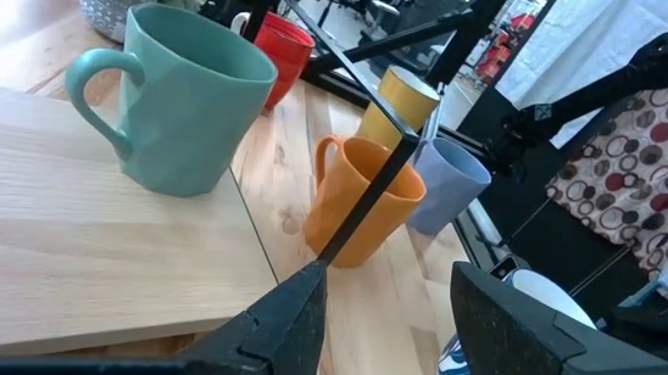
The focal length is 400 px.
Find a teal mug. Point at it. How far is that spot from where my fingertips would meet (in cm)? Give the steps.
Where the fingertips would meet: at (395, 280), depth ≈ 11.0 cm
Teal mug: at (198, 80), depth ≈ 22.5 cm
Ahead = object depth - fingertip depth = 22.5 - 11.0 = 11.5 cm
Right of the fingertips ≈ -10.2 cm
Down from the fingertips ≈ -9.4 cm
Total distance = √(ahead² + right² + down²) = √(11.5² + (-10.2)² + (-9.4)²) = 18.0 cm
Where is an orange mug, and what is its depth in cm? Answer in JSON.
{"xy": [362, 155], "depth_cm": 37.8}
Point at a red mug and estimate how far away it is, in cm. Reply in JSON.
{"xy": [287, 43], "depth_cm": 48.2}
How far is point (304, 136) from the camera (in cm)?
54.1
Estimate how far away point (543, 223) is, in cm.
247.5
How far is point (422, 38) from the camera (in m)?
0.70
